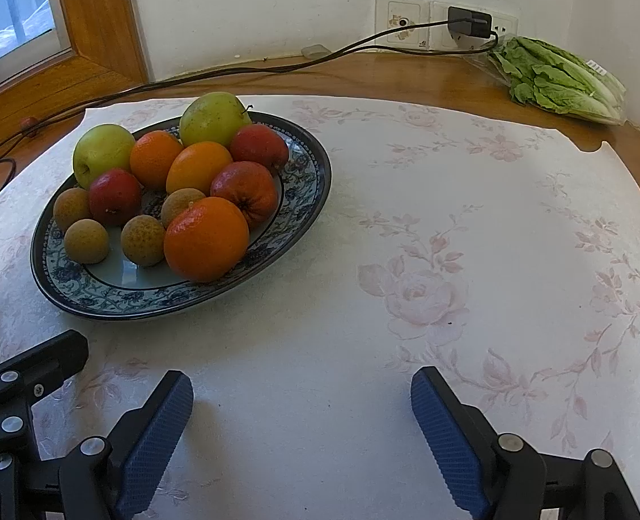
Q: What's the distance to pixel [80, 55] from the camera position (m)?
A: The depth is 0.331m.
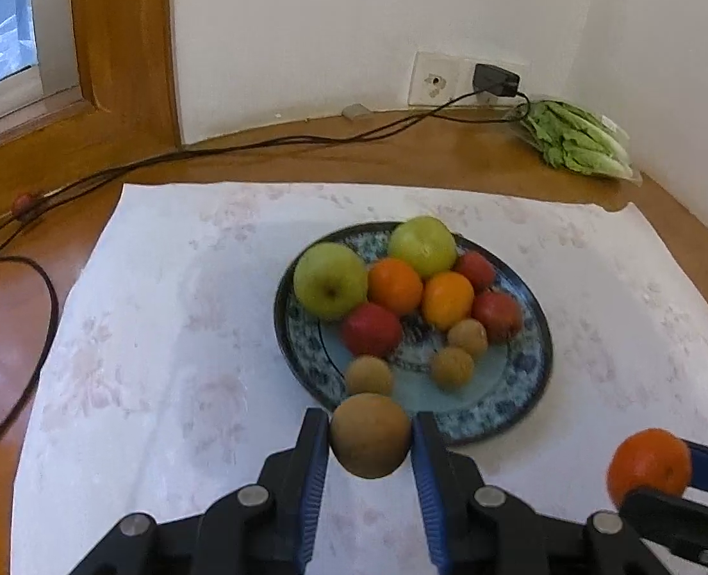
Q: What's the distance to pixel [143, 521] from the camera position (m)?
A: The depth is 0.063m.
